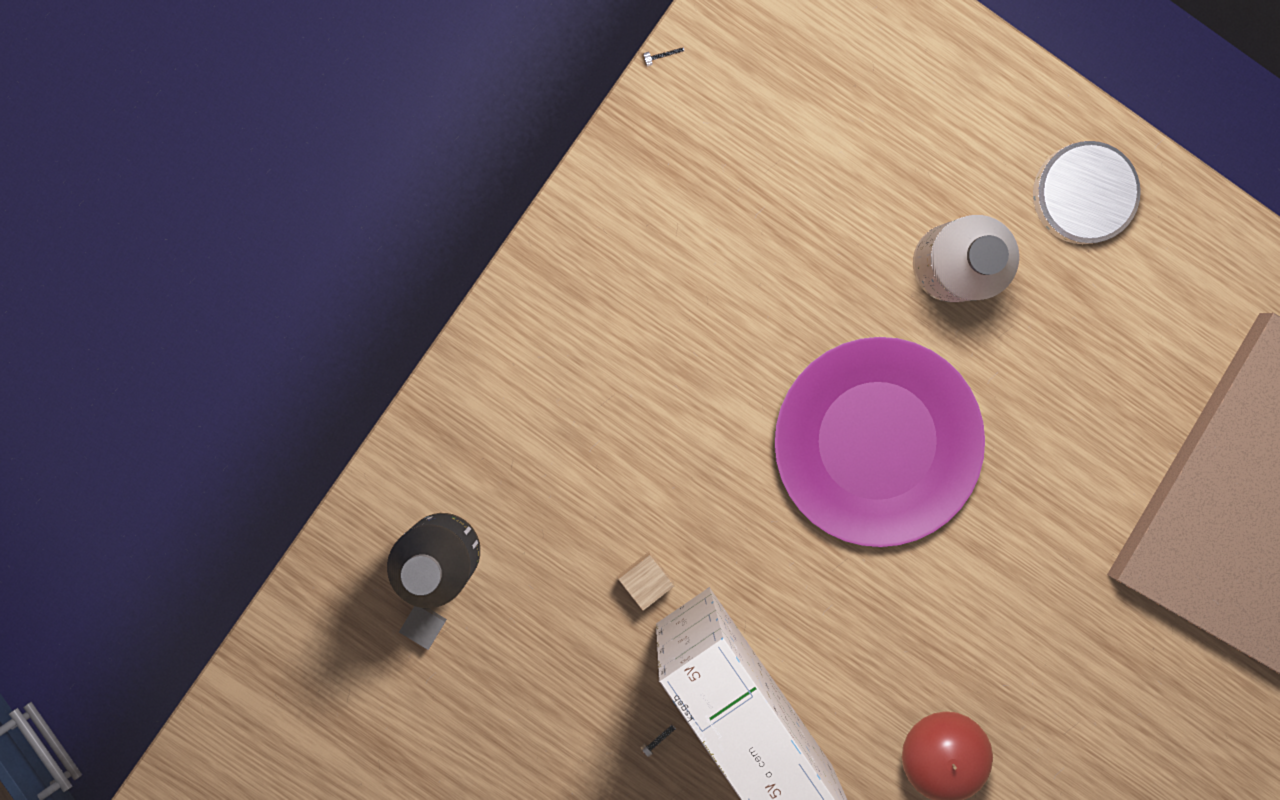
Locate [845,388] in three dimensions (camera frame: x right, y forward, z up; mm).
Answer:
(174, 1838, 10)

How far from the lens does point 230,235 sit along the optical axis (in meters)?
2.515

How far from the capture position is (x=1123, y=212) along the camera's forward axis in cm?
180.3

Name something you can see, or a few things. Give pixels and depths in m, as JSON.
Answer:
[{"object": "bolt", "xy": [656, 741], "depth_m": 1.844}, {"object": "bottle", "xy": [433, 560], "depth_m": 1.663}]

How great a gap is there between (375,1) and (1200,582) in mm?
1210

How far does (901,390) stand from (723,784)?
0.370m

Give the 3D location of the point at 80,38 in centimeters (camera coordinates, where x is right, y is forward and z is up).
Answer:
(-64.8, 250.7, 41.9)

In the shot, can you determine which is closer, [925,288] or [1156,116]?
[925,288]

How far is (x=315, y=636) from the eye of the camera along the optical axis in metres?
1.849

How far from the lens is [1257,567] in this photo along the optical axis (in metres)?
1.805

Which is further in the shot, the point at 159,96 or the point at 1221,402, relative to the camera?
the point at 159,96

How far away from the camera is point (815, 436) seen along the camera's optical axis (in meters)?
1.838

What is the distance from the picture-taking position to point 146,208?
2.513m

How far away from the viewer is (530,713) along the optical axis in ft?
6.075

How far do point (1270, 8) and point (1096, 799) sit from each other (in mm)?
922

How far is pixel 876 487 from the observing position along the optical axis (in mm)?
1841

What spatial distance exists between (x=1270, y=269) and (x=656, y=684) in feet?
2.068
